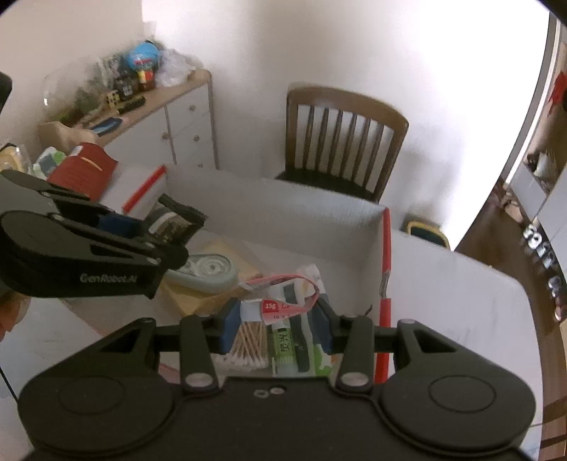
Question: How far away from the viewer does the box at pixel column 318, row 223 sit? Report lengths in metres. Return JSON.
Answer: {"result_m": 0.306}

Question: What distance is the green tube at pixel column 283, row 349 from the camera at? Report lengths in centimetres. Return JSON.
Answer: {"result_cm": 22.9}

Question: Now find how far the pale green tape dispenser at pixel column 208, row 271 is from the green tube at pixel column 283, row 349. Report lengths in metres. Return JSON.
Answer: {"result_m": 0.108}

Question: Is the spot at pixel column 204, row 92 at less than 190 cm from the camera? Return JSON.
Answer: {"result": true}

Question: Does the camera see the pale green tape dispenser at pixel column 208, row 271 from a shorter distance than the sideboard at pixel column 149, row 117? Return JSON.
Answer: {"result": true}

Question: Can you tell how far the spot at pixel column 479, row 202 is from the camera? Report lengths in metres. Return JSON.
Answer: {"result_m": 0.944}

